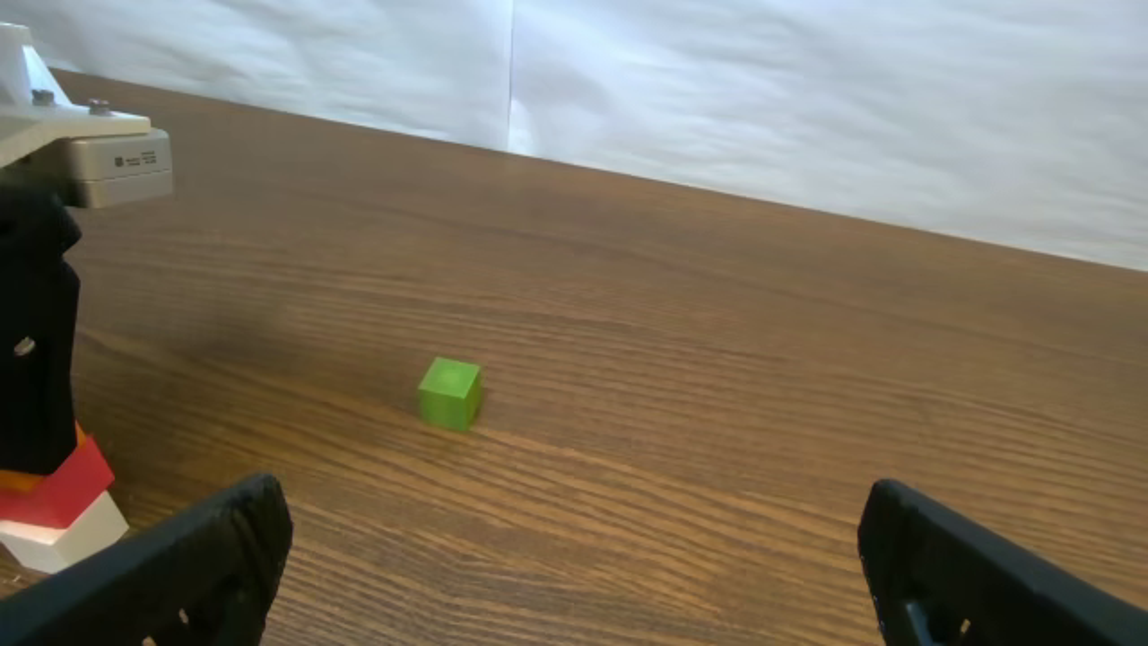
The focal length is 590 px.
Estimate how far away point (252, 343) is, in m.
0.365
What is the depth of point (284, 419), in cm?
31.8
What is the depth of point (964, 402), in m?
0.390
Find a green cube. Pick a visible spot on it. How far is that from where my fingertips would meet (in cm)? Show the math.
Where the fingertips would meet: pixel (572, 509), depth ≈ 9.9 cm
Green cube: pixel (452, 383), depth ≈ 32.1 cm
Forward = object depth − fingertip depth = 32.1 − 9.9 = 22.2 cm
Right of the fingertips ≈ -6.5 cm
Down from the fingertips ≈ -0.1 cm
Total distance = √(forward² + right² + down²) = √(22.2² + (-6.5)² + (-0.1)²) = 23.1 cm
